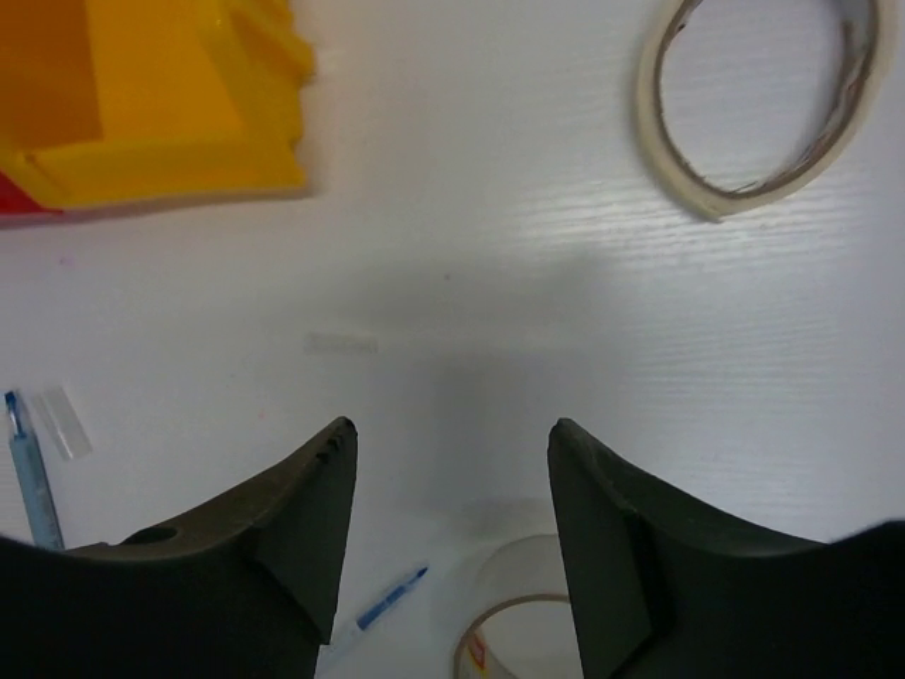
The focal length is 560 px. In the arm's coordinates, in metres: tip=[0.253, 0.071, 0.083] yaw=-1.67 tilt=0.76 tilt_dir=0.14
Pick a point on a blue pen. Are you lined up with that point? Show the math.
Blue pen: at (23, 442)
Where the gripper would land, going straight down: (501, 372)
Offset right in the image ~ -0.259 m
Offset up in the image ~ -0.045 m
Image right, in the arm's axes = (cos(yaw), sin(yaw)) = (cos(-1.67), sin(-1.67)) = (-0.099, -0.995)
Image up, in the arm's axes = (-sin(yaw), cos(yaw)) = (0.995, -0.099)
Move = offset right * image right + offset up * image up = -0.259 * (-0.099, -0.995) + (-0.045) * (0.995, -0.099) = (-0.019, 0.262) m
Goal = tip + move = (0.253, 0.071) + (-0.019, 0.262) = (0.234, 0.333) m
Distance to move = sqrt((-0.019)**2 + 0.262**2) = 0.263 m
Lined up (within 0.02 m)? 0.263 >= 0.02, so no
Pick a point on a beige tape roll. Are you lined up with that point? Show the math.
Beige tape roll: at (689, 187)
Where the gripper would land, going straight down: (501, 372)
Offset right in the image ~ 0.072 m
Offset up in the image ~ 0.074 m
Image right, in the arm's axes = (cos(yaw), sin(yaw)) = (cos(-1.67), sin(-1.67)) = (-0.099, -0.995)
Image up, in the arm's axes = (-sin(yaw), cos(yaw)) = (0.995, -0.099)
Move = offset right * image right + offset up * image up = 0.072 * (-0.099, -0.995) + 0.074 * (0.995, -0.099) = (0.067, -0.079) m
Goal = tip + move = (0.253, 0.071) + (0.067, -0.079) = (0.320, -0.008) m
Distance to move = sqrt(0.067**2 + (-0.079)**2) = 0.104 m
Lined up (within 0.02 m)? 0.104 >= 0.02, so no
